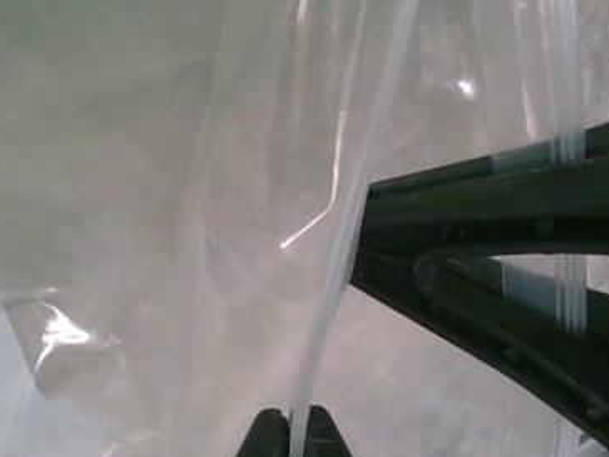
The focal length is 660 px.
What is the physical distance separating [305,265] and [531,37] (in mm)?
135

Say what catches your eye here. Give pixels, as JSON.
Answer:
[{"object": "pale zipper", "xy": [352, 213]}]

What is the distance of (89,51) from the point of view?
0.740 feet

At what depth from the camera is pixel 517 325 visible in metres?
0.109

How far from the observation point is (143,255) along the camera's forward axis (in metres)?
0.240

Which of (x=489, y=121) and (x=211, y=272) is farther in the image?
(x=489, y=121)

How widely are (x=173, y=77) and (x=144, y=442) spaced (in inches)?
5.39

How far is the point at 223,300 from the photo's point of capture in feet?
0.824

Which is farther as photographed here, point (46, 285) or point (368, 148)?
point (368, 148)

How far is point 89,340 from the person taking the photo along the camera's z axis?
0.237 metres

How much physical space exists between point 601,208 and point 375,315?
0.619 feet

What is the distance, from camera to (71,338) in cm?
23.5

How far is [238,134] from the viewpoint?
24.6cm

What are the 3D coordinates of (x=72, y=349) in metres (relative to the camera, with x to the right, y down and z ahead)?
(-0.084, 0.044, 0.236)

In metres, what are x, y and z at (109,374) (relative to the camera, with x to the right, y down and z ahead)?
(-0.072, 0.054, 0.241)

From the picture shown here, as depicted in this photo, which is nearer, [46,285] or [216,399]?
[46,285]

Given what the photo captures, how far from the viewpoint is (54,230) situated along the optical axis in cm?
22.9

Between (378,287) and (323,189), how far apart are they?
5.85 inches
